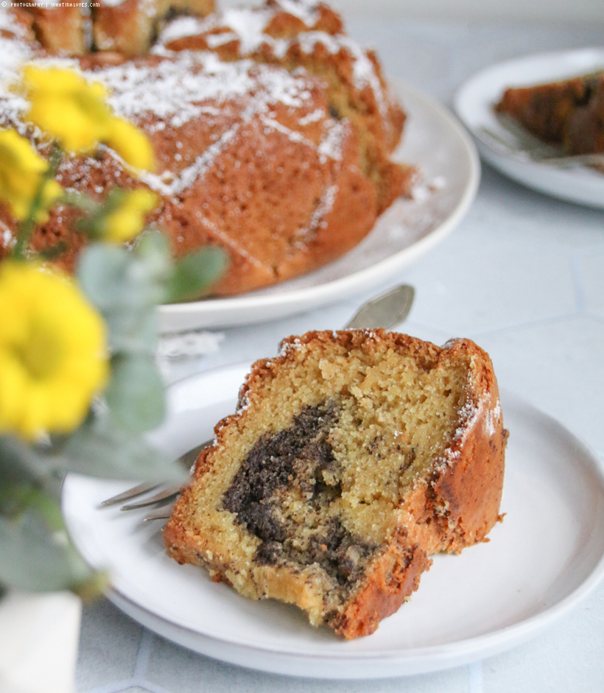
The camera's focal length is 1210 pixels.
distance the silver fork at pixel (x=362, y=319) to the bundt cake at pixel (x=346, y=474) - 3.9 inches
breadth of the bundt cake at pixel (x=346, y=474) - 4.6 inches
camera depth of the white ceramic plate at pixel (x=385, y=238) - 21.9 inches
